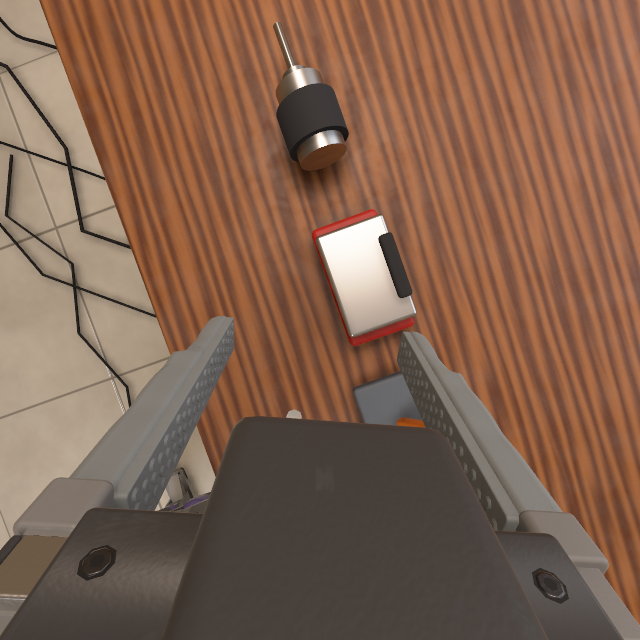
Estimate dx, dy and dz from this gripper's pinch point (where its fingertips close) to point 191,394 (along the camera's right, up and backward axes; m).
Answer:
(-0.039, -0.014, 0.060)

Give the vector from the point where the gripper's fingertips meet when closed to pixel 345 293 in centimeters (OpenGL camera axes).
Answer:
(3.6, 4.6, -30.3)

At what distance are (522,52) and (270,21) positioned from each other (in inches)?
14.77

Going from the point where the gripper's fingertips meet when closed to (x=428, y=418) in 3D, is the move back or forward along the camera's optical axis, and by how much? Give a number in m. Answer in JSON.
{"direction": "back", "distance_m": 0.045}

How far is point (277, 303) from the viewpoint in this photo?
1.719 feet

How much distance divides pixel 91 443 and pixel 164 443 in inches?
60.67

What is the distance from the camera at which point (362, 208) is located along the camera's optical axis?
1.694 ft

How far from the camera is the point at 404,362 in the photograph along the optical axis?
0.157 meters

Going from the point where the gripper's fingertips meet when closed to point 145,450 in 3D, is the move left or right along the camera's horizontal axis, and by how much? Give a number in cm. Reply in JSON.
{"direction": "left", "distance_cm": 4.1}

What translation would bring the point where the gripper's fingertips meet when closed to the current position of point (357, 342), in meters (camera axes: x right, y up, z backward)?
(0.055, -0.023, -0.326)

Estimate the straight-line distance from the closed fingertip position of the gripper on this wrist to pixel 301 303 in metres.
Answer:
0.357

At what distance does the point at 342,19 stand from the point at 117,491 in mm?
653

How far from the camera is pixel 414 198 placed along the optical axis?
0.514 metres

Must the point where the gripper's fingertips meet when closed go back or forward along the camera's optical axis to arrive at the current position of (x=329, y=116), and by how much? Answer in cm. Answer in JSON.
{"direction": "forward", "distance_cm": 25.6}

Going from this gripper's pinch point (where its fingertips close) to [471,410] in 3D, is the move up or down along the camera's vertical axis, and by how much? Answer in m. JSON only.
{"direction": "down", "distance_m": 0.019}

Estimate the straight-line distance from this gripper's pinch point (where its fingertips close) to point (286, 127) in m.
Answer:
0.377

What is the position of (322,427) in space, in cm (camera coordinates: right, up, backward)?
(0.0, -1.5, -4.8)

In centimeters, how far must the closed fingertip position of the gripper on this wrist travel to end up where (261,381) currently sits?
38.1

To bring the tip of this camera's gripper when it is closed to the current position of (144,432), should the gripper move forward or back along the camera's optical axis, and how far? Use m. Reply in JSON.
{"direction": "back", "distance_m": 0.081}

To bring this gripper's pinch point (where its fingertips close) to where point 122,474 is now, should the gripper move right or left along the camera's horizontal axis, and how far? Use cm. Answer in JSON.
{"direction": "left", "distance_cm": 4.2}
